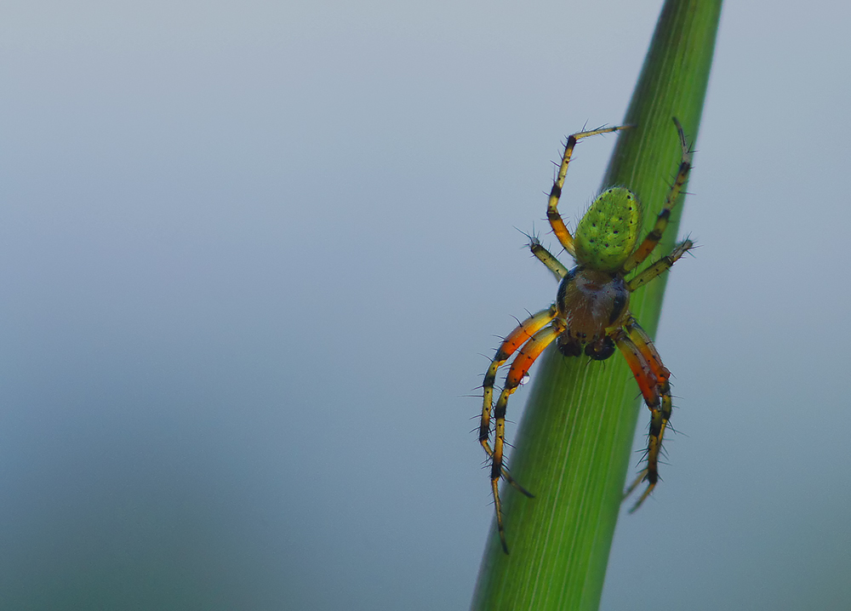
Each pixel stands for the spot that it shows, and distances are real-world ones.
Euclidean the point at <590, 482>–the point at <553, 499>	0.1 centimeters
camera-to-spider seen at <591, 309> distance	2.6 centimeters
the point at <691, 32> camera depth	2.1 centimeters
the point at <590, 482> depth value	2.1 centimeters
